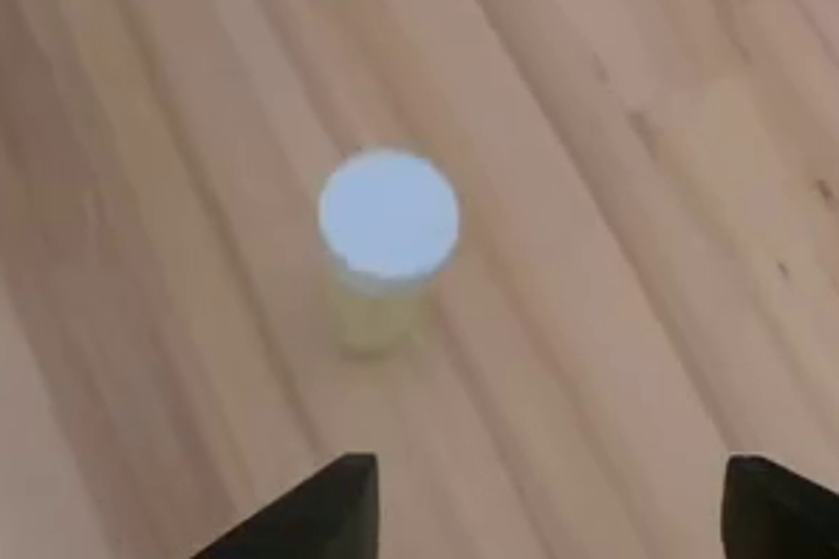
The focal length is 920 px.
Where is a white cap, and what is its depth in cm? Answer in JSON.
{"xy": [385, 196], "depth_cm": 17.8}
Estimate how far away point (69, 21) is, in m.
0.24
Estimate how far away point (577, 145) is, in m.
0.26
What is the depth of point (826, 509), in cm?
8.9
